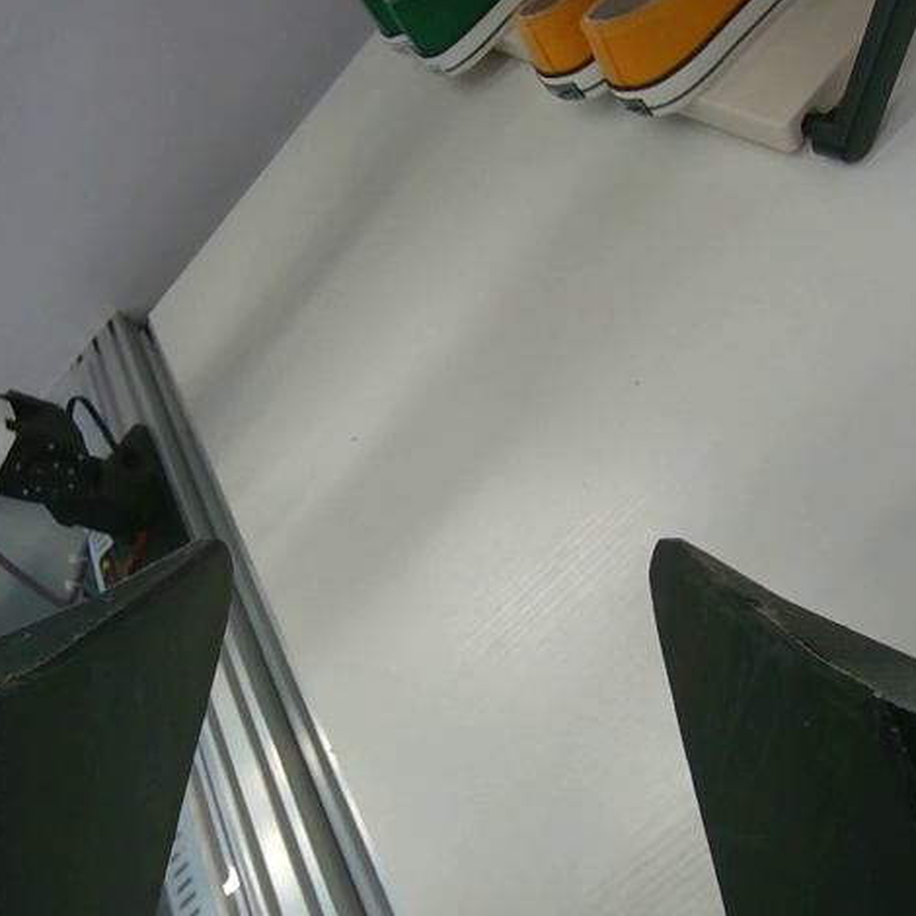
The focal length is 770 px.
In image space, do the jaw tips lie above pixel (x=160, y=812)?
yes
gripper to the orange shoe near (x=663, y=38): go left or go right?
right
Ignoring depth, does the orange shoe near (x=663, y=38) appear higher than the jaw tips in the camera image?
yes
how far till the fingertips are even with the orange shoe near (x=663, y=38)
381 mm
